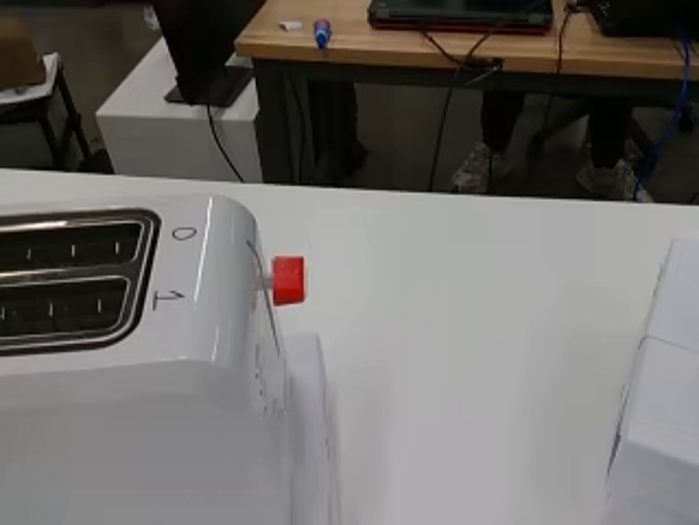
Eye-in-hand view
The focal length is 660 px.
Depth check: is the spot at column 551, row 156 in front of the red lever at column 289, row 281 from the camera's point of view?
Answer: Nope.
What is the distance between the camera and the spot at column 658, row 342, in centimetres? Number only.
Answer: 47.0
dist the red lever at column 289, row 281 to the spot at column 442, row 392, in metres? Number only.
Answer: 0.238
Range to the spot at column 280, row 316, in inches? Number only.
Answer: 25.8
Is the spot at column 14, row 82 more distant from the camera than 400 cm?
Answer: Nope.
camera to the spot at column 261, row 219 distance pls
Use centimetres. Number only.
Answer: 77.2
